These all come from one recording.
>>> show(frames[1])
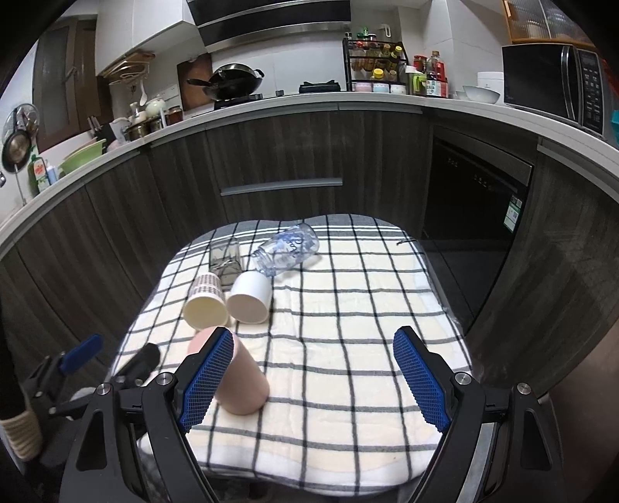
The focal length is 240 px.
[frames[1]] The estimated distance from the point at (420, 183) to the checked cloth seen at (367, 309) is 87.0 centimeters.
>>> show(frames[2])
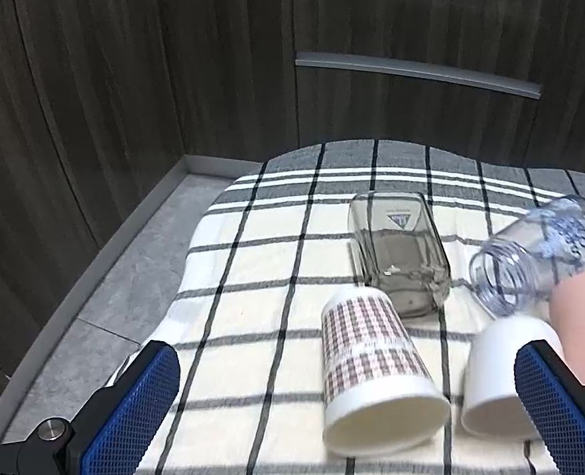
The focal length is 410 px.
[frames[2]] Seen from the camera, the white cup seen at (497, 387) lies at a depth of 19.0 centimeters.
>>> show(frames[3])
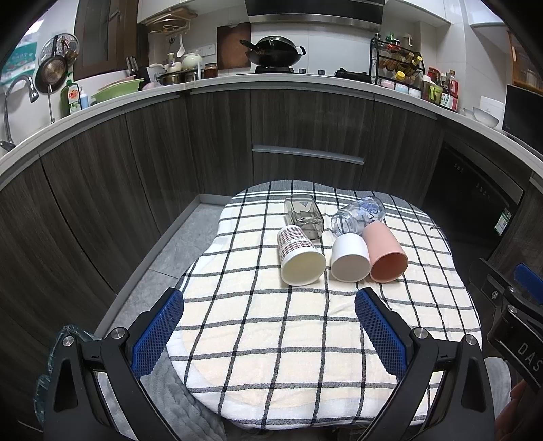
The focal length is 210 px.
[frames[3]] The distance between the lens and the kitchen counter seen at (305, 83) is 77.7 centimeters.
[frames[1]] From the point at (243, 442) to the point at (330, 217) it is 54.1 centimeters.
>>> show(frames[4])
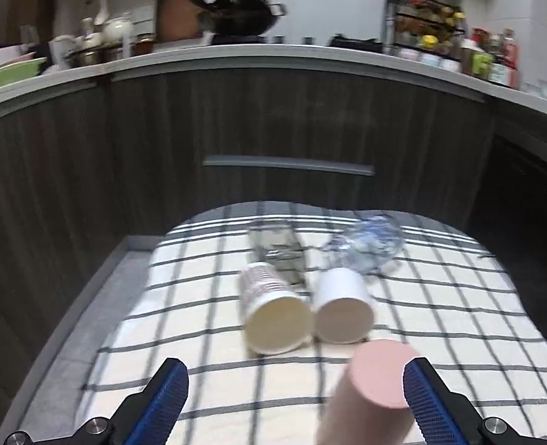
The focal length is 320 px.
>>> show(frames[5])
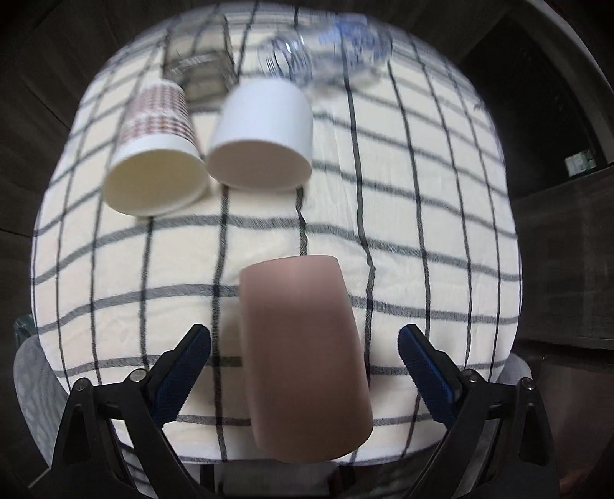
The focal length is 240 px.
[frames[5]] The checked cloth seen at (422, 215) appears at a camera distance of 19.0 centimeters.
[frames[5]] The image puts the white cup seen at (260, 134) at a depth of 10.6 centimeters.
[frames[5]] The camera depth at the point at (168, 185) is 12.9 centimeters.
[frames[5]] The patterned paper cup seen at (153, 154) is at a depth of 9.7 centimeters.
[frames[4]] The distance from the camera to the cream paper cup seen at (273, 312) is 29.2 centimeters.
